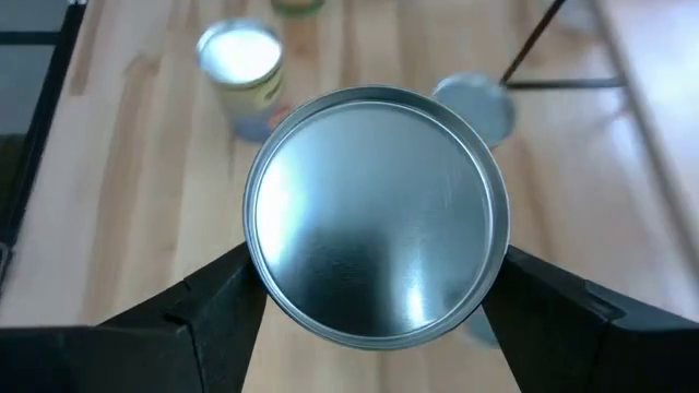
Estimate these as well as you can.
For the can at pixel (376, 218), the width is 65 mm.
